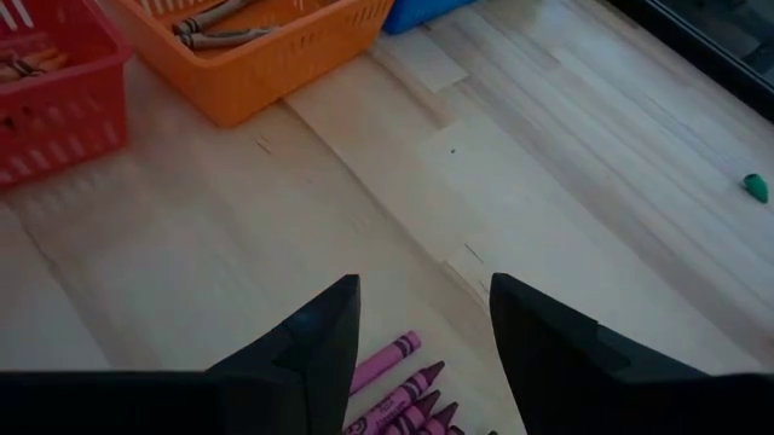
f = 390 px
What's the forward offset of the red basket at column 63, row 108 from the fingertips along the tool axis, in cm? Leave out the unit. 6.0
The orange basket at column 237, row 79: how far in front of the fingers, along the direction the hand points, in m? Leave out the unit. 0.097
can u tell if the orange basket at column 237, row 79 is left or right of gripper left
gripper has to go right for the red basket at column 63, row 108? no
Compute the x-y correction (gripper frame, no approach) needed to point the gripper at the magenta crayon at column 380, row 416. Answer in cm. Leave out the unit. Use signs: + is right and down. (-1.5, 7.5)
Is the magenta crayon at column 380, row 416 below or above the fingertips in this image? below
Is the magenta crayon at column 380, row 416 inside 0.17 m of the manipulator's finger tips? yes
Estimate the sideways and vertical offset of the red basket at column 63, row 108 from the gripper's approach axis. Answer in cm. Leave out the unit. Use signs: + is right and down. (-13.8, -4.3)
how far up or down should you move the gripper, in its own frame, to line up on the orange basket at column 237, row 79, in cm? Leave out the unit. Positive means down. -5.3
